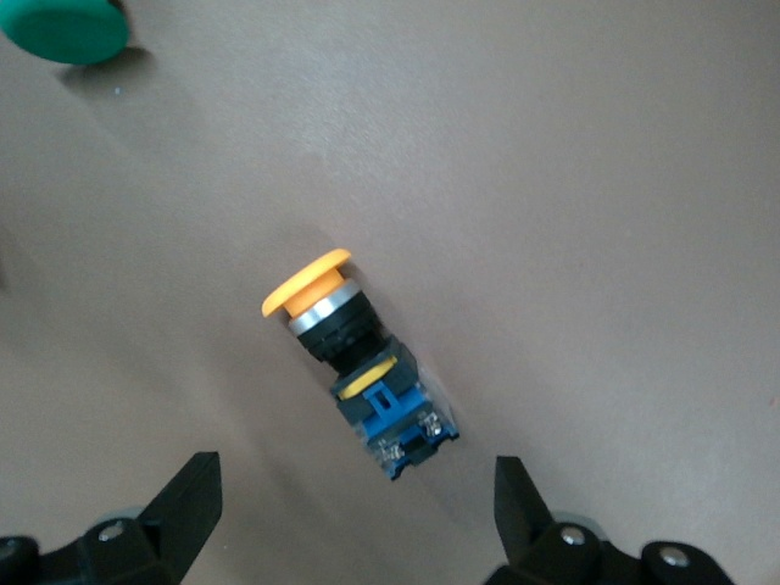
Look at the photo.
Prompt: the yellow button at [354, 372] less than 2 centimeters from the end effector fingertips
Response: No

